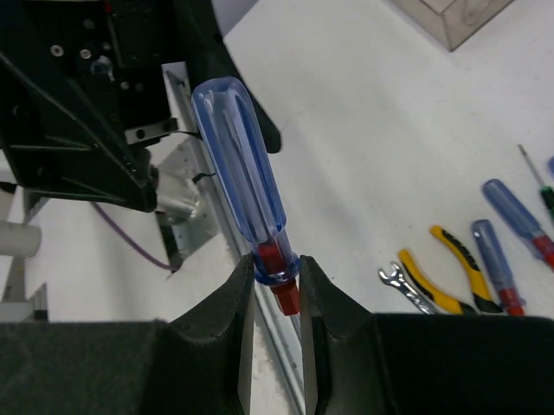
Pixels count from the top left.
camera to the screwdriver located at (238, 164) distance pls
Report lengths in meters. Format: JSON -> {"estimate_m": 0.114}
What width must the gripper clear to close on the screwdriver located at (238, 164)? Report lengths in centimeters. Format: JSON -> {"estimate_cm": 1.8}
